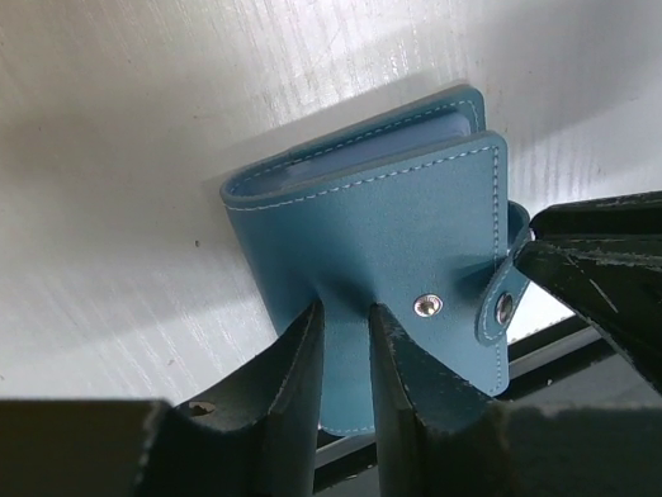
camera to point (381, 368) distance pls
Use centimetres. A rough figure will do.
10 centimetres
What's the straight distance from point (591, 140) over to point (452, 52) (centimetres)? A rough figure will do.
7 centimetres
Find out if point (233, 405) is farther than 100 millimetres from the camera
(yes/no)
no
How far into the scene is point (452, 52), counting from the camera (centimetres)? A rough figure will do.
14 centimetres
